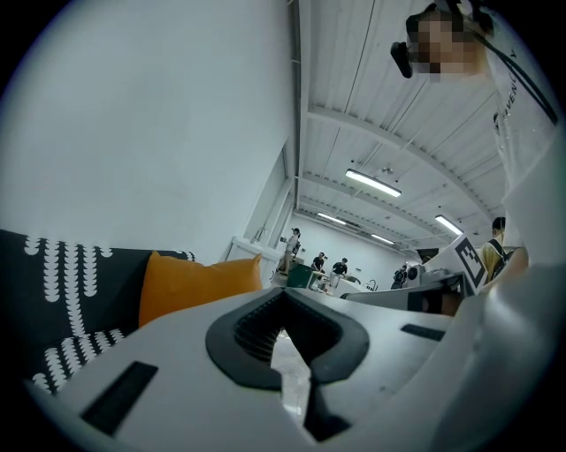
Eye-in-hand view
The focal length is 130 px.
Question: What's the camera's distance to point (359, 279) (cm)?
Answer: 416.6 cm

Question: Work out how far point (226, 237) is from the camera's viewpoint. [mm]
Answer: 1171 mm

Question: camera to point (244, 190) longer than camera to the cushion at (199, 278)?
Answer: yes

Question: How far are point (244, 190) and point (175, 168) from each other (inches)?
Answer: 28.6 in

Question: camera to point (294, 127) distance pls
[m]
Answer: 1.878 m

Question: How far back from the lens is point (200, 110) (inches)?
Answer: 17.9 in

